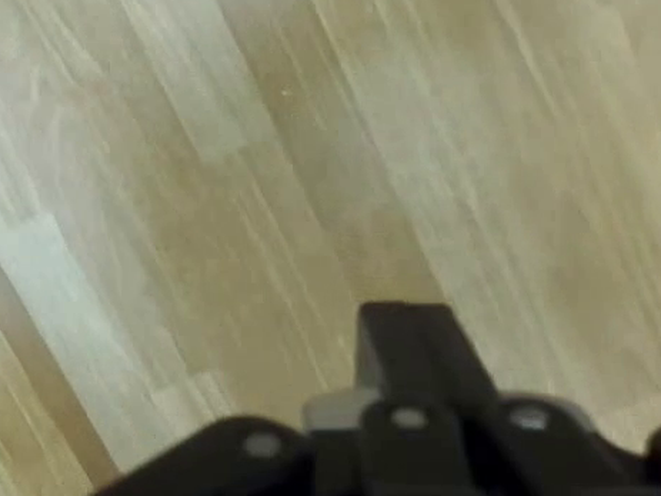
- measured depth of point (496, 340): 14.1 inches
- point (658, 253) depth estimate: 13.8 inches
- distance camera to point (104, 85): 12.8 inches
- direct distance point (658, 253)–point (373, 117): 4.0 inches
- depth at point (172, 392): 14.3 inches
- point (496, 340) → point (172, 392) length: 4.4 inches
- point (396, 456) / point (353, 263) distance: 9.0 inches
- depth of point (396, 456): 4.7 inches
